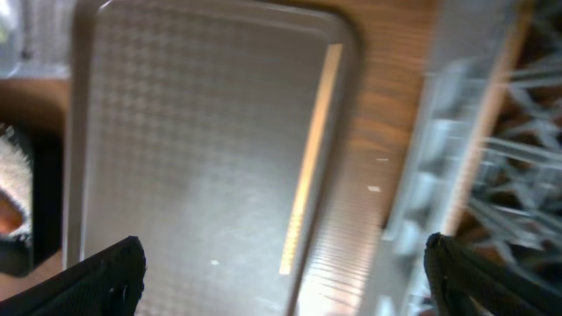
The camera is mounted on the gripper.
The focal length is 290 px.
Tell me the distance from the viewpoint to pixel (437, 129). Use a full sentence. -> The camera is separated from pixel (437, 129) by 21.1 cm.
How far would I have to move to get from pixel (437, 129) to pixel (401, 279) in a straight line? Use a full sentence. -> Taking depth into account, pixel (437, 129) and pixel (401, 279) are 11.7 cm apart.
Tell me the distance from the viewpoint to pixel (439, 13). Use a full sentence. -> Relative to the camera, pixel (439, 13) sits at a depth of 24.4 cm.
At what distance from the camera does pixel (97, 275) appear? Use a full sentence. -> Pixel (97, 275) is at a depth of 7.3 cm.
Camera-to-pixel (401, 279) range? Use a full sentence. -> The camera is separated from pixel (401, 279) by 21.6 cm.
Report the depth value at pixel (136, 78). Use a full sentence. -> In this image, the depth of pixel (136, 78) is roughly 30.8 cm.
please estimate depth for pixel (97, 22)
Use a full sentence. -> The range from the camera to pixel (97, 22) is 30.4 cm.
